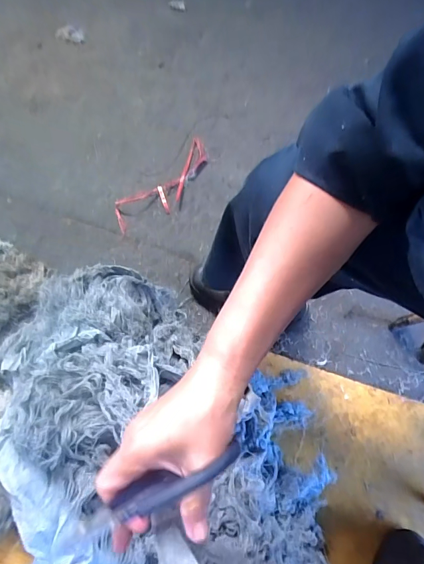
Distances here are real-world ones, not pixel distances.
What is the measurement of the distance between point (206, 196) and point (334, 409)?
57.5cm

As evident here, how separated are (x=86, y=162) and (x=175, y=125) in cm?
26.5

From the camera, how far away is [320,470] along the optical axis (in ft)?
2.03

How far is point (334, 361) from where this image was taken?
76.8 centimetres

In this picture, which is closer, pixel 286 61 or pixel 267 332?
pixel 267 332

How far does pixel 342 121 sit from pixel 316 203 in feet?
0.20

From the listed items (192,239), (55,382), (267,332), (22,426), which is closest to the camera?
(267,332)

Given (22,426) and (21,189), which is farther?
(21,189)

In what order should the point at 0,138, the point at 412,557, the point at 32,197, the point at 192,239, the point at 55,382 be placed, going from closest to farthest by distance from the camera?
the point at 55,382, the point at 412,557, the point at 192,239, the point at 32,197, the point at 0,138

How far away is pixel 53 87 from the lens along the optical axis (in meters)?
1.20

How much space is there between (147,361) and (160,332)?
0.11 m

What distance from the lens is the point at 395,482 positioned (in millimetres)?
678

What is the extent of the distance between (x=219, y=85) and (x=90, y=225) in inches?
23.25

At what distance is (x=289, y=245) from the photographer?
288 mm

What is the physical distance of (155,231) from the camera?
3.019 feet

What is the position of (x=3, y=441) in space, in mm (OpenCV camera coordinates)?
(-284, 218, 508)

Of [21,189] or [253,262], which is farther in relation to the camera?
[21,189]

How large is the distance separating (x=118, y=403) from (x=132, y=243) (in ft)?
1.67

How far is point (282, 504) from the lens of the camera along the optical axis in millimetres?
613

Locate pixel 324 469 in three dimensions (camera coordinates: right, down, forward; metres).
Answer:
(0.186, 0.311, 0.620)

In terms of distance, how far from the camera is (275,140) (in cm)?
107.4

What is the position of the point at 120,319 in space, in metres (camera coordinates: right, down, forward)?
(-0.155, 0.064, 0.628)

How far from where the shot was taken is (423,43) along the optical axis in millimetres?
221
